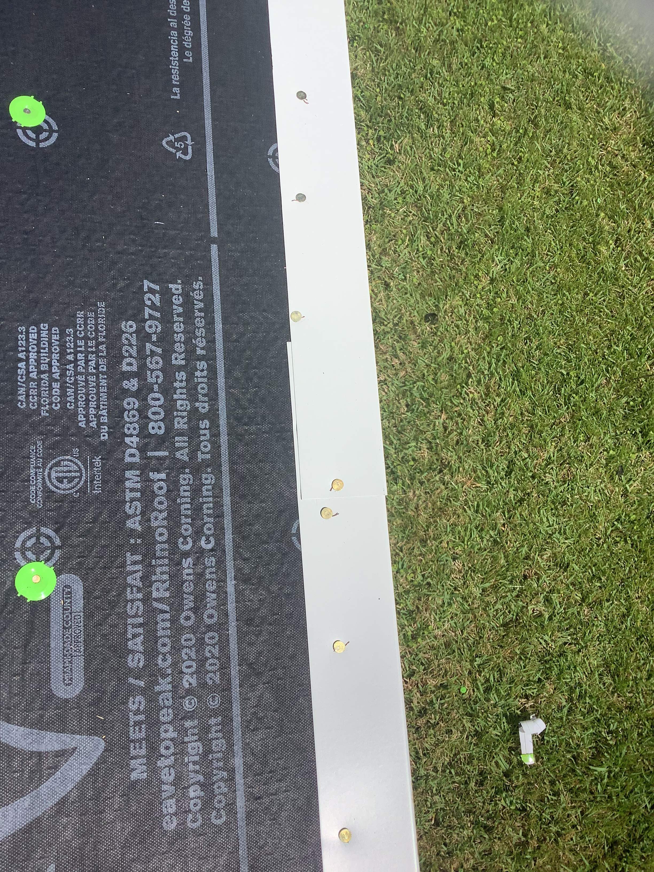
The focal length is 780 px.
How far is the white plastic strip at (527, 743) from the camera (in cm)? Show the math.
Edges: (536, 717), (522, 761)
Physical span ≈ 18.7 cm
Span in the image = √((536 − 522)² + (761 − 717)²) = 46 px
Depth = focal length × physical span / span in the image = 780 × 18.7 / 46 = 317.1 cm
